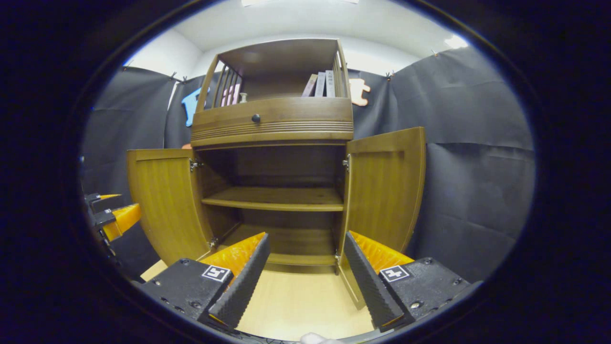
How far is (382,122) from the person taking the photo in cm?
97.6

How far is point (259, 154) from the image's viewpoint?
0.765m

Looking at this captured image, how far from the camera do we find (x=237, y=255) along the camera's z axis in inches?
3.76

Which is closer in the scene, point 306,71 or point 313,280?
point 313,280

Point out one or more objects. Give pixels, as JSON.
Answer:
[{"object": "floor", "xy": [295, 306]}]

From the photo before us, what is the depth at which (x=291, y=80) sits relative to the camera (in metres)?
0.764

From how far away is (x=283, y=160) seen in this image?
0.776m

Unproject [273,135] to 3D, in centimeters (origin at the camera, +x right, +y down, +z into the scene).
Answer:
(-9.3, -12.7, 41.1)

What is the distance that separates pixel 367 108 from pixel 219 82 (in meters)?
0.975

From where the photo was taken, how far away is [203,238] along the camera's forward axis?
47.1 centimetres

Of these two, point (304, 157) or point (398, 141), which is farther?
point (304, 157)

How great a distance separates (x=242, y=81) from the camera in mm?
742

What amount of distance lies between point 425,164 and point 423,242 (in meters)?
0.916

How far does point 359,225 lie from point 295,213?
528 millimetres

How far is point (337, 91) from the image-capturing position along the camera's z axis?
0.556 metres

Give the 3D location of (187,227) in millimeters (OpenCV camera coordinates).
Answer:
(-437, 214, 400)

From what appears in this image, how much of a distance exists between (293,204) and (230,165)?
18.09 inches

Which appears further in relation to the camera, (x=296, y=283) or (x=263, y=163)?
(x=263, y=163)
